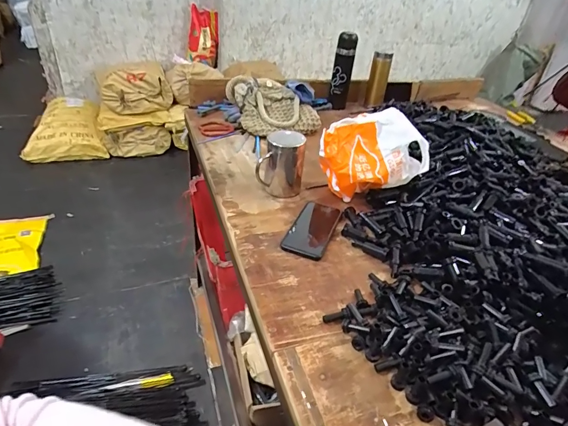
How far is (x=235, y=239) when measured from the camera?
650 millimetres

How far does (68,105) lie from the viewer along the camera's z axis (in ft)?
7.483

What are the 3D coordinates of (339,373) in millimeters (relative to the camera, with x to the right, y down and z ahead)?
(68, 198, 458)

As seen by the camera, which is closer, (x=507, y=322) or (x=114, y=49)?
(x=507, y=322)

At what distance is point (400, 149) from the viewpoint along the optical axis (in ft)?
2.317

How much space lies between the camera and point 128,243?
170.9 centimetres

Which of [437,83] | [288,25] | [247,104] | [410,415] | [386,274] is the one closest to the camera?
[410,415]

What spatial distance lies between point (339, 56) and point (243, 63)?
150.7cm

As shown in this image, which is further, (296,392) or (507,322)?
(507,322)

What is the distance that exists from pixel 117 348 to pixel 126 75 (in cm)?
147.8

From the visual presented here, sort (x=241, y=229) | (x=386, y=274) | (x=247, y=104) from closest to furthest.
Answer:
(x=386, y=274), (x=241, y=229), (x=247, y=104)

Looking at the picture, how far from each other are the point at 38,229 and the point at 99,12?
4.580ft

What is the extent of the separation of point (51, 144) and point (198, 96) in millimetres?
1429

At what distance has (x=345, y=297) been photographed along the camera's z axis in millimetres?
562

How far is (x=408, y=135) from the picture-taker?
2.310ft

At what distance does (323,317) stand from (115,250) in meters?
1.409

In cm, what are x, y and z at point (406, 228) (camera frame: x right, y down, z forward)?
(21.9, 2.7, 66.6)

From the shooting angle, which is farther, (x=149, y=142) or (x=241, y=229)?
(x=149, y=142)

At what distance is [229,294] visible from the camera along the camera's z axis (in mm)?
1167

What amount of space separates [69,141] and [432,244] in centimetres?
217.0

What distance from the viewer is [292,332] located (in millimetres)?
502

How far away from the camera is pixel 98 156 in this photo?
7.174 feet

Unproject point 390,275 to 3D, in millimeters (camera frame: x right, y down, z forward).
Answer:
(172, 101, 604)
